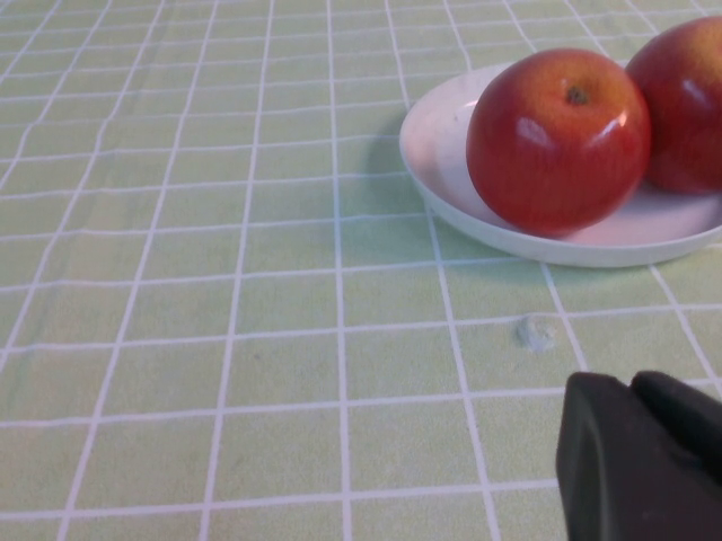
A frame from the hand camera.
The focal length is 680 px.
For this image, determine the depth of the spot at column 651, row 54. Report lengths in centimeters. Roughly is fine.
Maybe 32 centimeters.
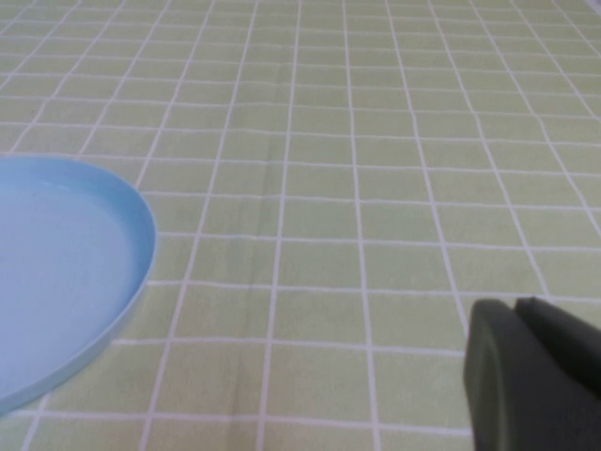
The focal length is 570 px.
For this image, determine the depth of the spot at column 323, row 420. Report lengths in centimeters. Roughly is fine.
Maybe 26 centimeters.
